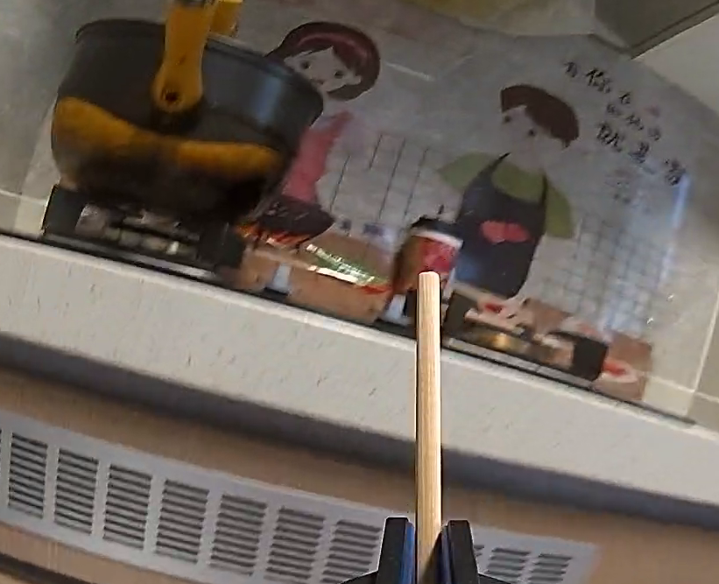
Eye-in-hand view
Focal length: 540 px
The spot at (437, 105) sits 912mm from the camera.
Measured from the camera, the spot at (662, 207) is 970mm away.
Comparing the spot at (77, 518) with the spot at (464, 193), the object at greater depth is the spot at (464, 193).
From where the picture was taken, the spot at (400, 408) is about 300mm away.
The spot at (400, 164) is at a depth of 905mm.
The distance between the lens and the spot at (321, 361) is 294mm.
